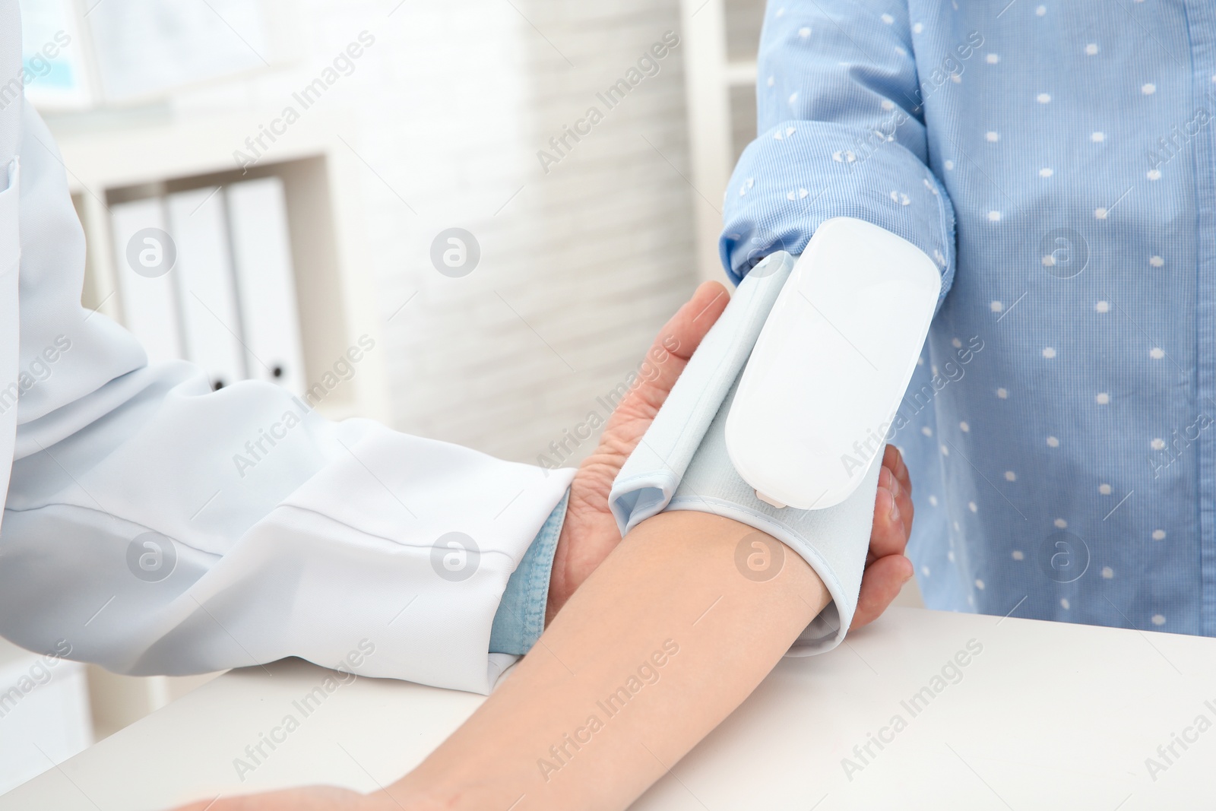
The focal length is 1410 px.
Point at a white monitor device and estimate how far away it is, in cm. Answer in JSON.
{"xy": [831, 364], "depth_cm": 62.7}
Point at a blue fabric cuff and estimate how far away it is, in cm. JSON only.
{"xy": [528, 590], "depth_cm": 70.1}
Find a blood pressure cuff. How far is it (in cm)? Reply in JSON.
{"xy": [714, 478], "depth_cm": 66.7}
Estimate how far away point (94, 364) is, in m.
0.706
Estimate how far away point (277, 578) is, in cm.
69.4
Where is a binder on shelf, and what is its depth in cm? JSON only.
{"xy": [267, 282], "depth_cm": 157.6}
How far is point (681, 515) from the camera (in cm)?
66.3
